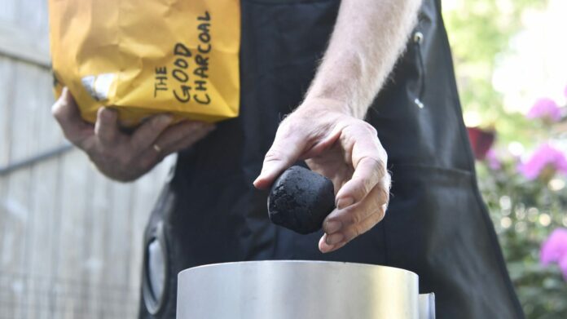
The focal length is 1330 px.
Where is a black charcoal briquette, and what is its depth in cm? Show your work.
Location: (301, 200)
Edges: (270, 217), (331, 183)
Size in pixels = √((331 - 270)² + (217 - 183)²) = 70 px
True size ≈ 5.4 cm
Depth = focal length · true size / size in pixels = 1330 · 5.4 / 70 = 102.6 cm
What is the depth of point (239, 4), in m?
1.34
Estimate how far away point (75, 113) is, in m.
1.42
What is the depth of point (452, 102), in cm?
135.5
